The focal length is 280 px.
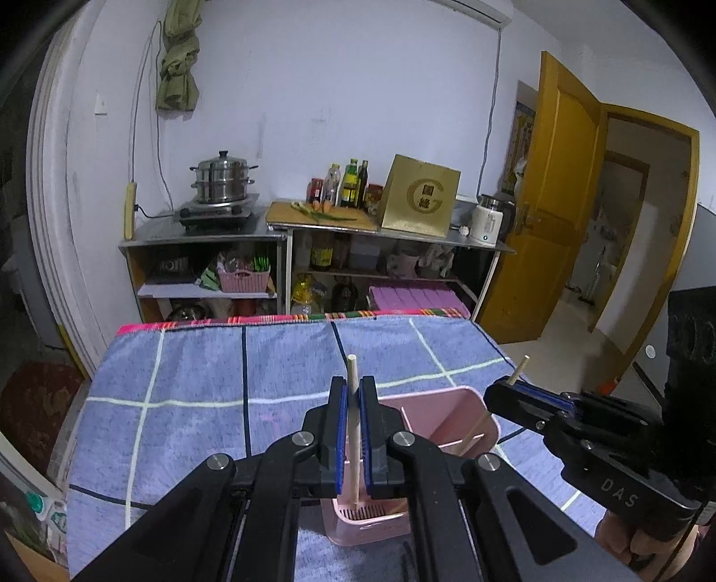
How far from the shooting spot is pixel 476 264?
1.46 meters

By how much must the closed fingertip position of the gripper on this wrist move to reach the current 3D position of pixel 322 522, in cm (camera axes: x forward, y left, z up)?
(9.7, 3.4, -18.6)

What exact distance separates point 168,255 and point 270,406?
3.598 feet

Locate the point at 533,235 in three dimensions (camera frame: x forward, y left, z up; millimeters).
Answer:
(1287, -1018, 446)

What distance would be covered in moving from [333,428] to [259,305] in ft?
4.02

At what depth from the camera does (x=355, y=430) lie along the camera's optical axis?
11.6cm

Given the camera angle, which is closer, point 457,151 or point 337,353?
point 337,353

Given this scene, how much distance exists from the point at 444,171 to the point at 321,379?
3.161 feet

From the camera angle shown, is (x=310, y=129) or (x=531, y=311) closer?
(x=310, y=129)

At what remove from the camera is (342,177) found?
1.32 meters

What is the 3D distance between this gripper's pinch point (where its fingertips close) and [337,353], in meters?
0.32

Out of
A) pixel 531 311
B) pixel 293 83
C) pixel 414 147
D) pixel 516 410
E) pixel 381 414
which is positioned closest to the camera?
pixel 381 414

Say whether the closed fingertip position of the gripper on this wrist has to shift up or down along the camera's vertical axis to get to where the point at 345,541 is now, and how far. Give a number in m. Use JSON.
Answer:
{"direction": "down", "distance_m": 0.190}

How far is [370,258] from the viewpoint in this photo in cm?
146.7

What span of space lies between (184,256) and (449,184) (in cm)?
119.9

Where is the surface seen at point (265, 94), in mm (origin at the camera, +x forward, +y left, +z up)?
(999, 449, 1097)

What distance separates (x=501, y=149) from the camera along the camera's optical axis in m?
1.33

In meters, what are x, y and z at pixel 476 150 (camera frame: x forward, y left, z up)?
(1.328, -0.735, 0.985)

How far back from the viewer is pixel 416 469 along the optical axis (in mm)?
66

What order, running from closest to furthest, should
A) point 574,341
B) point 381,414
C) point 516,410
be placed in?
point 381,414 < point 516,410 < point 574,341

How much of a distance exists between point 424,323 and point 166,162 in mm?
1500

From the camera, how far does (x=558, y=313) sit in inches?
94.74

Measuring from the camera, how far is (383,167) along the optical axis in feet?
4.38

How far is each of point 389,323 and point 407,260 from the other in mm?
1046

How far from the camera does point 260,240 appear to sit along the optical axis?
37.91 inches

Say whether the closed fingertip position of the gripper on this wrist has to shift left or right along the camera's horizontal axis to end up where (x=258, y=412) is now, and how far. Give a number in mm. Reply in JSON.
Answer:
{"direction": "left", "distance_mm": 128}

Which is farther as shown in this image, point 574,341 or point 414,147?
point 574,341
